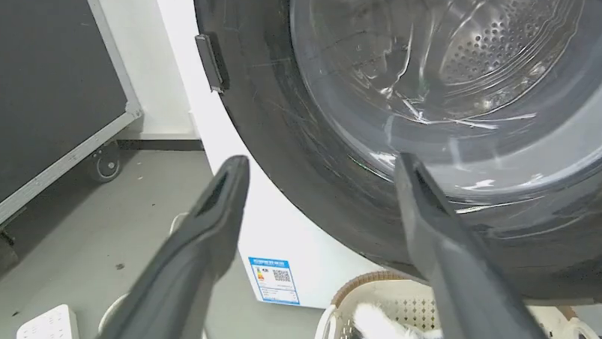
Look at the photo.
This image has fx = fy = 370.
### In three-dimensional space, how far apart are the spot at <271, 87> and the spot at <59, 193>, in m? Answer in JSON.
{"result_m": 1.108}

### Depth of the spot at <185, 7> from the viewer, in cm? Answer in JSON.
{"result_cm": 38.9}

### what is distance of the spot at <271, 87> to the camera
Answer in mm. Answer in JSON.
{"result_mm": 391}

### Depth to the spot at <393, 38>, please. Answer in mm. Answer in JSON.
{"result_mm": 380}

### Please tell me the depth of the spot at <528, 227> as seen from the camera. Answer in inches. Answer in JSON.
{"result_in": 14.3}

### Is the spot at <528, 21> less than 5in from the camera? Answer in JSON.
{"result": false}

